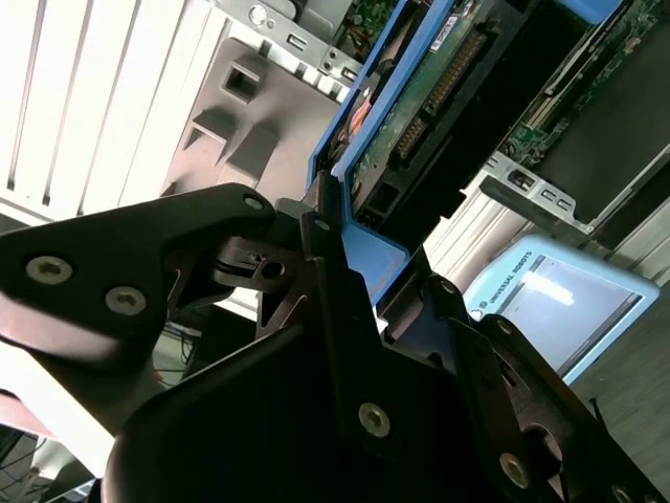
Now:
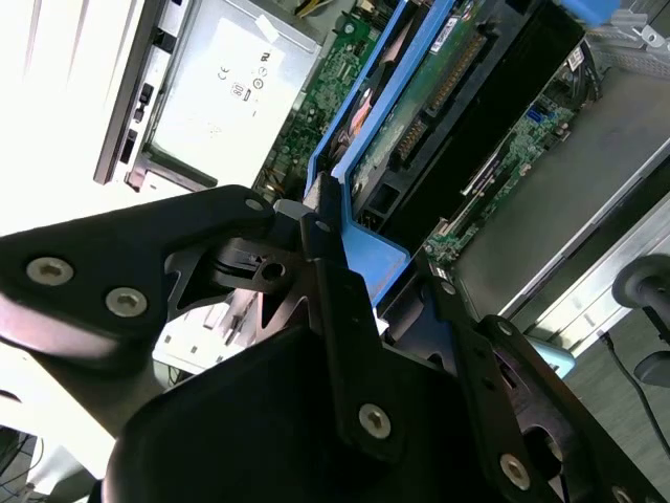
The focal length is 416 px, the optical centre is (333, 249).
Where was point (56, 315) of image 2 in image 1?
on the gripper
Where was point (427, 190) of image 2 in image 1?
moved
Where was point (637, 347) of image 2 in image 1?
[664, 325]
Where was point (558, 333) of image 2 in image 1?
[638, 262]
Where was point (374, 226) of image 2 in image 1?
moved
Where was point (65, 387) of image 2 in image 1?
on the gripper
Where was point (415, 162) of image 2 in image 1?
moved
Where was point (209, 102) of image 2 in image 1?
out of view
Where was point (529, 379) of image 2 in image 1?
on the gripper
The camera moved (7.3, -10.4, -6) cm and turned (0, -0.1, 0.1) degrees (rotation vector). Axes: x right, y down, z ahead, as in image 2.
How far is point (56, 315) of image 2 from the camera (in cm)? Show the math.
Match in image 1: it moves with the camera, so can't triangulate
Estimated depth ~ 6.0 cm
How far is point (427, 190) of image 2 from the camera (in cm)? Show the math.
Match in image 1: it moved, so can't triangulate
Estimated depth ~ 13.2 cm
